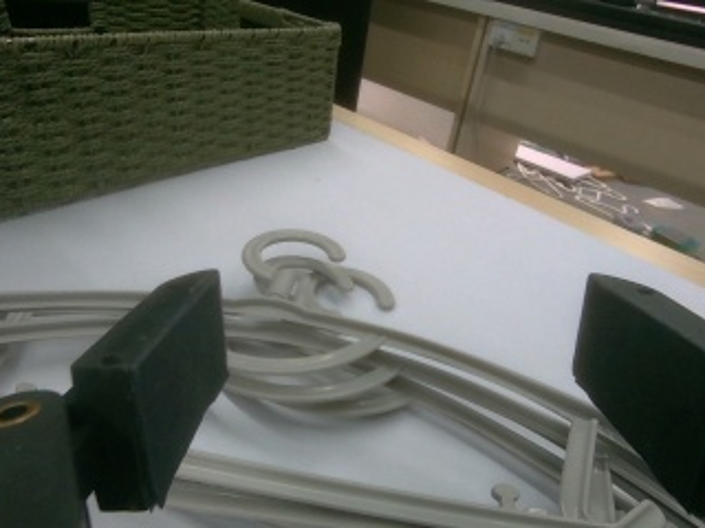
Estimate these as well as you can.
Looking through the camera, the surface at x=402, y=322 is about 30.8cm away.
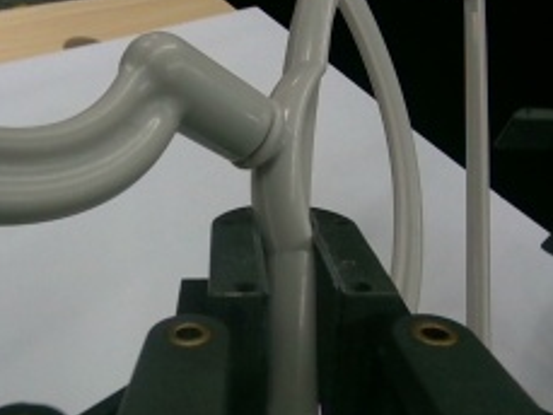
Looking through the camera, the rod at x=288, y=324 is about 8.3cm away.
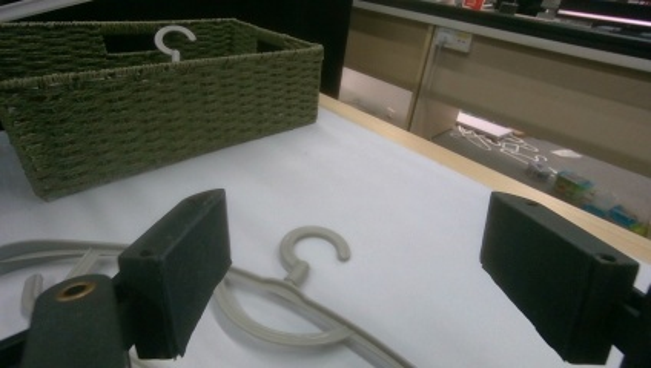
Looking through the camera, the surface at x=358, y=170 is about 44.0cm away.
